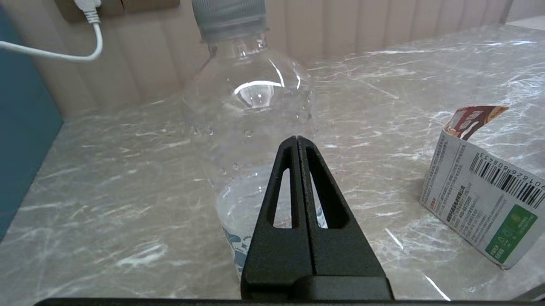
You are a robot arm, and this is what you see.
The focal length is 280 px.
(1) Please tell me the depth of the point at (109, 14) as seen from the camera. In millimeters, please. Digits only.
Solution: 414
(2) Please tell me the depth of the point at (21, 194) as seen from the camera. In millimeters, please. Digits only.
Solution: 323
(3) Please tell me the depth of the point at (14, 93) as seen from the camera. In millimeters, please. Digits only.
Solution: 353
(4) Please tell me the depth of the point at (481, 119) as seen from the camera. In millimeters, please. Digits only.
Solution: 263
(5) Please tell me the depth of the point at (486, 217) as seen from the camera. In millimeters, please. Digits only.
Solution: 203
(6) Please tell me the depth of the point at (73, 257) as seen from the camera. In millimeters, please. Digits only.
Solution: 252
